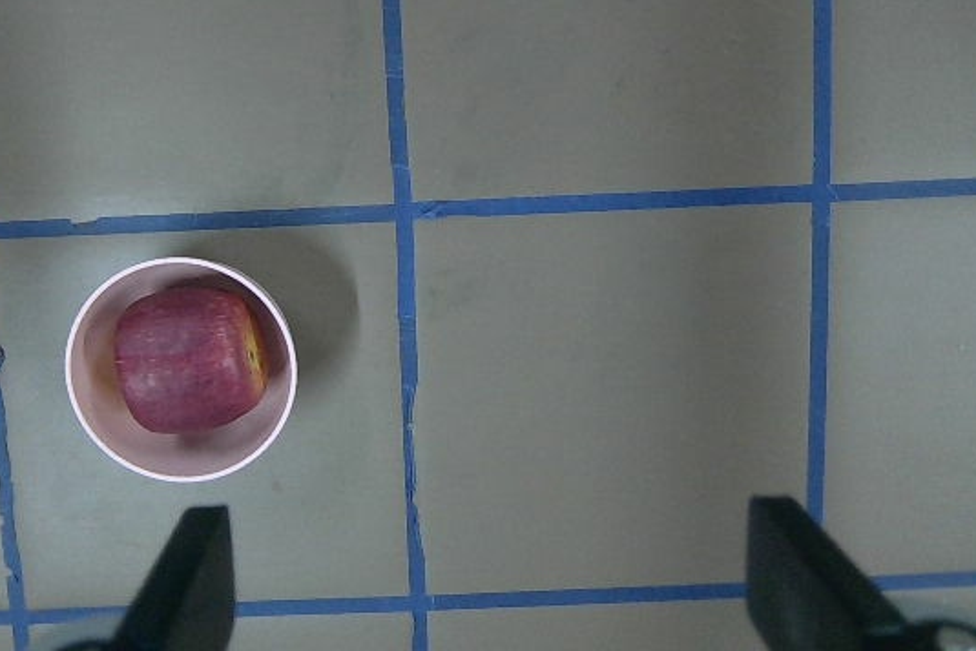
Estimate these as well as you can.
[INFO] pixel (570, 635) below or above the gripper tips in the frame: below
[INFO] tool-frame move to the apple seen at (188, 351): 13.0 centimetres to the left; 3.7 centimetres down; 25.8 centimetres forward
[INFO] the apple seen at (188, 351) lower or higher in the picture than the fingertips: higher
